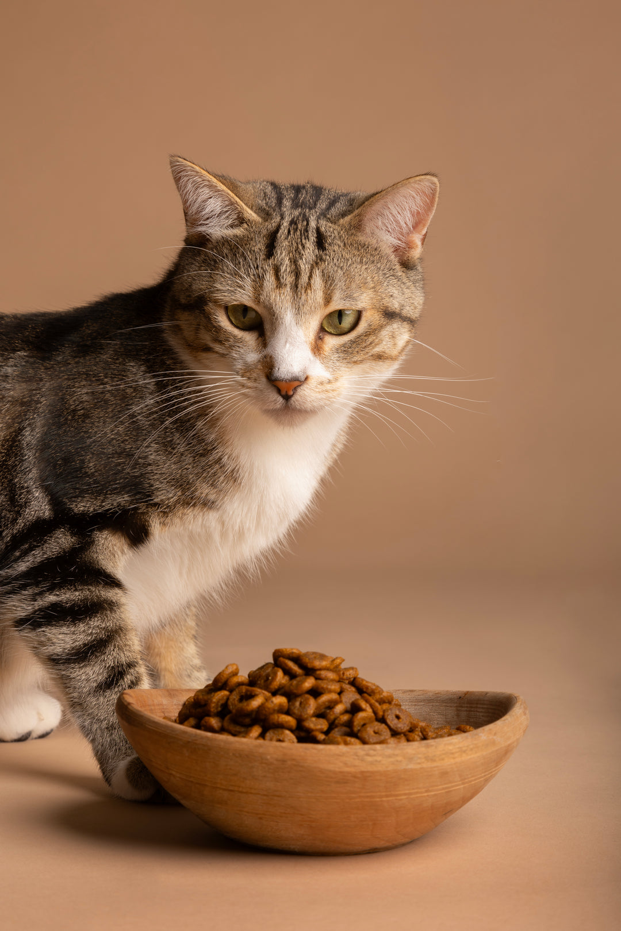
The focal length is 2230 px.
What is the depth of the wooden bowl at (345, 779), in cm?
85.4
